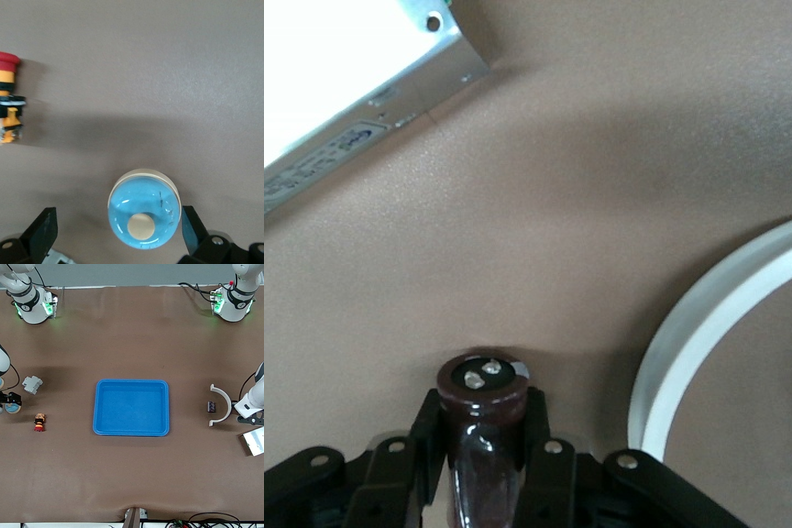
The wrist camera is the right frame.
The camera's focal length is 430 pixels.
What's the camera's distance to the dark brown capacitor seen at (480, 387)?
13.3 cm.
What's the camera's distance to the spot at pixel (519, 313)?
15.2 cm.
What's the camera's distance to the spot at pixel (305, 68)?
10.2 cm.
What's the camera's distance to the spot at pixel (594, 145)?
13.8 cm.
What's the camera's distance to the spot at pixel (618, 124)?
13.6 cm.
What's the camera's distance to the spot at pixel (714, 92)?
13.2 cm.
